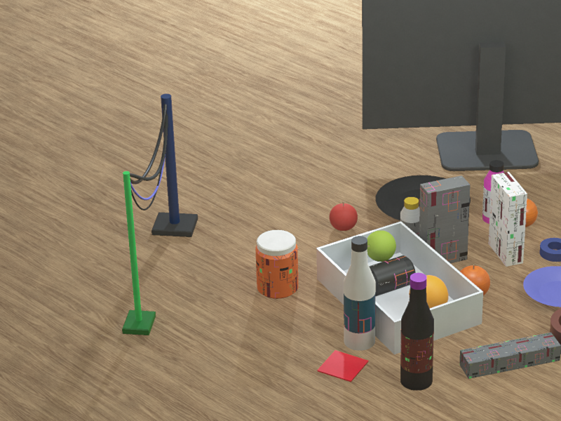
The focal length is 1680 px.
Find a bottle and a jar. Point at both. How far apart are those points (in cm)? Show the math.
Bottle: pixel (417, 337), depth ≈ 303.6 cm
Jar: pixel (392, 274), depth ≈ 333.4 cm
Offset across the image ≈ 10.6 cm
Depth offset = 333.4 - 303.6 = 29.8 cm
Total distance = √(offset across the image² + depth offset²) = √(10.6² + 29.8²) = 31.6 cm
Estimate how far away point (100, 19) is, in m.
4.525
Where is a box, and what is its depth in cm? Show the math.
Location: (507, 219)
Edges: (505, 266), (509, 173)
Size in the image = √((509 - 505)² + (266 - 173)²) = 93 px
Actual size ≈ 19.0 cm
Distance from the camera = focal length · actual size / size in the image = 1680 · 19.0 / 93 = 343.2 cm
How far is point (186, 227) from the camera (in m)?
3.577
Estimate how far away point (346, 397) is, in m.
3.087
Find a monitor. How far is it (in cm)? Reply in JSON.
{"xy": [463, 74], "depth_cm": 374.2}
